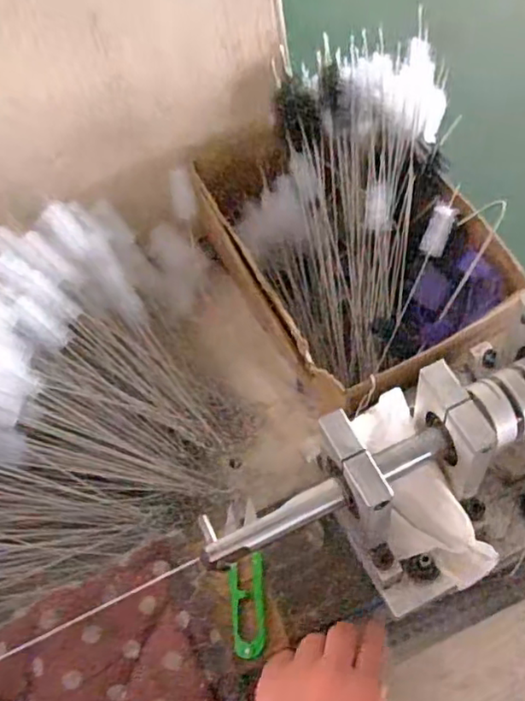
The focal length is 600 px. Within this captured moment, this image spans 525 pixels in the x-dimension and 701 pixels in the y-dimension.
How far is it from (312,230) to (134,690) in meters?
0.40

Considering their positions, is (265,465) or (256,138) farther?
(256,138)

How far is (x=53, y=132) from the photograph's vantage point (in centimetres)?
58.5

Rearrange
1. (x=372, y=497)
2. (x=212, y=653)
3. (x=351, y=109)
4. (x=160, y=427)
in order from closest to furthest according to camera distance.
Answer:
(x=372, y=497)
(x=212, y=653)
(x=160, y=427)
(x=351, y=109)

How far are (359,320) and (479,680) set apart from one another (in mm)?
313

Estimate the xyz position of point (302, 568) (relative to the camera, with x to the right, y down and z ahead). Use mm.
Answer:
(30, 159, 416)

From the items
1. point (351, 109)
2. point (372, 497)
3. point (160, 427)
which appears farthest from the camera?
point (351, 109)

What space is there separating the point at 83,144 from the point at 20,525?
1.064 ft

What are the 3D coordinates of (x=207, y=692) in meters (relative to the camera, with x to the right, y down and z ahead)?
(-0.037, 0.225, 0.366)

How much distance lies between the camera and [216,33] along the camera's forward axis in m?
0.57

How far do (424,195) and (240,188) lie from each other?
0.559 feet

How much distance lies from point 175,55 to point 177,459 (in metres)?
0.32

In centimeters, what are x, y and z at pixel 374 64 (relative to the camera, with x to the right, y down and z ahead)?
(10.1, -22.4, 56.6)

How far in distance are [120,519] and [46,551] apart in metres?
0.06

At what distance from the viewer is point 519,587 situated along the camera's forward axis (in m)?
0.42

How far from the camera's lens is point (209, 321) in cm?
59.8

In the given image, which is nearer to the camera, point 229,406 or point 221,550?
point 221,550

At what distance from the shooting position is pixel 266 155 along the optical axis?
60.1 cm

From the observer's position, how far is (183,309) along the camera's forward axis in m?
0.60

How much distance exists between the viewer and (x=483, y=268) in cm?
50.9

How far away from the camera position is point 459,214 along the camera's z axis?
1.726 feet

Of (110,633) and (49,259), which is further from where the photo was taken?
(49,259)

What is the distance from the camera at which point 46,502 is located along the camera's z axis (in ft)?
1.54
